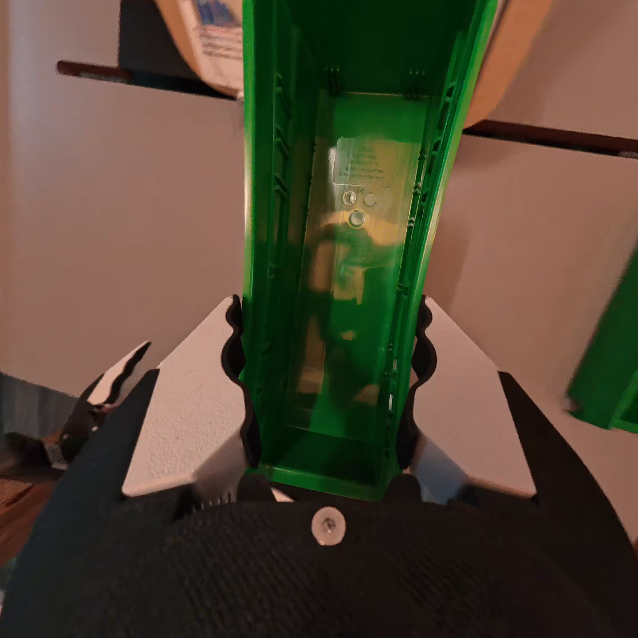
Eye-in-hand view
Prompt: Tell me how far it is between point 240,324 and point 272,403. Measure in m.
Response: 0.09

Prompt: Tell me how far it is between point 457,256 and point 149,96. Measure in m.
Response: 0.54

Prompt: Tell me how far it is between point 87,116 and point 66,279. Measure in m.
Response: 0.29

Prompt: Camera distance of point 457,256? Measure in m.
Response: 0.41

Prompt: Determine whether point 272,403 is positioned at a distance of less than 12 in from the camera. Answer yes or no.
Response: yes

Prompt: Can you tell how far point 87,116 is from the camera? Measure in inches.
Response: 20

